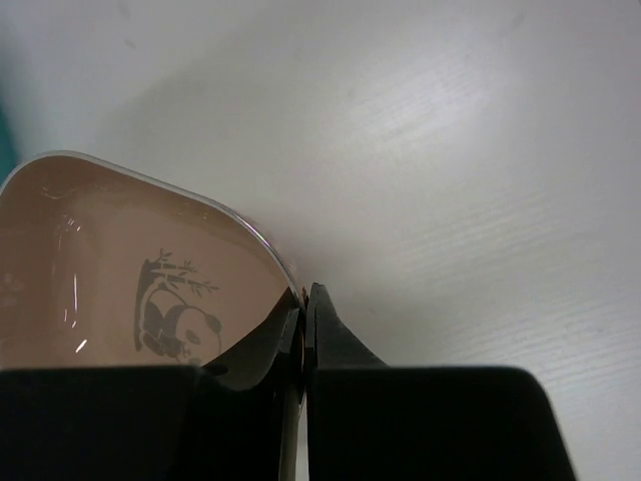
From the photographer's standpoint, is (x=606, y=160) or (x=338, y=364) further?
(x=606, y=160)

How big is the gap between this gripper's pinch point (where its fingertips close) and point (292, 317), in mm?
42

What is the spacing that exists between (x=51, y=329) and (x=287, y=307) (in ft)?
0.455

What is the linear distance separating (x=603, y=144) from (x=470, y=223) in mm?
74

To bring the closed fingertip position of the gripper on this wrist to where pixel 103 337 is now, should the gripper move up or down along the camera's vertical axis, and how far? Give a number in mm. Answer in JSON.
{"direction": "down", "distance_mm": 25}

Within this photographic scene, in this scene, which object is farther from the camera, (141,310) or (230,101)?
(230,101)

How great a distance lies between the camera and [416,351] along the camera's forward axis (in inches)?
9.14

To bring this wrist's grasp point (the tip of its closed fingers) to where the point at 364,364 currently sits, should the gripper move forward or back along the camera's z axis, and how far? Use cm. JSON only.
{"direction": "back", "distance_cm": 7.3}

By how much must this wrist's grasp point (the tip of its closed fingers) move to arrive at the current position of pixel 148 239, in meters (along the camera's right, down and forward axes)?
(-0.071, -0.021, 0.025)

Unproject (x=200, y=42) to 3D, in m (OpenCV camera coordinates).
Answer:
(-0.076, -0.126, 0.246)

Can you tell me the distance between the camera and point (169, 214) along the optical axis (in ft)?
0.558

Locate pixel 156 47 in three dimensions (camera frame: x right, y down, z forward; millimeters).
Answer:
(-108, -127, 255)

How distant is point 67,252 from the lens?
7.23 inches

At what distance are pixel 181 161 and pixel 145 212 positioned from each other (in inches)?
3.81

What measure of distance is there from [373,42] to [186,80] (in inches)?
4.72

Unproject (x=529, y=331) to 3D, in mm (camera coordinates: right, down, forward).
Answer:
(113, 48, 214)

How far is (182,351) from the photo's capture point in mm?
174

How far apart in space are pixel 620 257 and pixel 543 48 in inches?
4.44

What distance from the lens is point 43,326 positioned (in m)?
0.184

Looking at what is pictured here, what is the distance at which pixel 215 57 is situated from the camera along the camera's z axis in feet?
0.803

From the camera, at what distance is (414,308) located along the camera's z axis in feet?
0.754

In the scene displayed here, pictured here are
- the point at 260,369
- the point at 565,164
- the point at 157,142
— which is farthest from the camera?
the point at 157,142

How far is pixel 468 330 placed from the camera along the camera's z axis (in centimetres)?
22.3

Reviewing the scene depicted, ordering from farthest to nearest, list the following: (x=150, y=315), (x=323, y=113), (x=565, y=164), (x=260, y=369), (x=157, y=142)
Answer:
(x=157, y=142) → (x=323, y=113) → (x=565, y=164) → (x=150, y=315) → (x=260, y=369)

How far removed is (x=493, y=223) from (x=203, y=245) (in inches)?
5.91

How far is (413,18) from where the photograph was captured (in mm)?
212
